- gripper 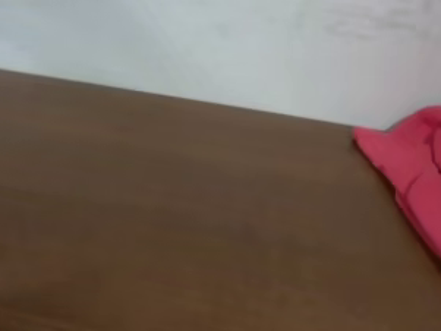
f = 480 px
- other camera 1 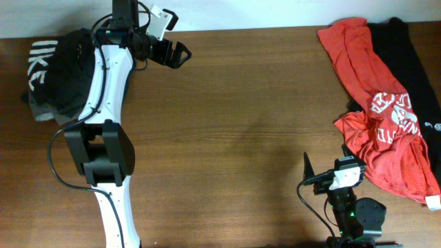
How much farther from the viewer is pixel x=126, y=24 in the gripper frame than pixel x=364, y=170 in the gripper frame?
about 79 millimeters
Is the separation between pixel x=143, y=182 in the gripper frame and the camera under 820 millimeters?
yes
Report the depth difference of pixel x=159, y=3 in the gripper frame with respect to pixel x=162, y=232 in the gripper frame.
about 190 millimeters
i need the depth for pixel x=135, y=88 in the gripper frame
about 634 millimeters
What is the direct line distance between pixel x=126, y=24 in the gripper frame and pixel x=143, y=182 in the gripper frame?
about 246 millimeters
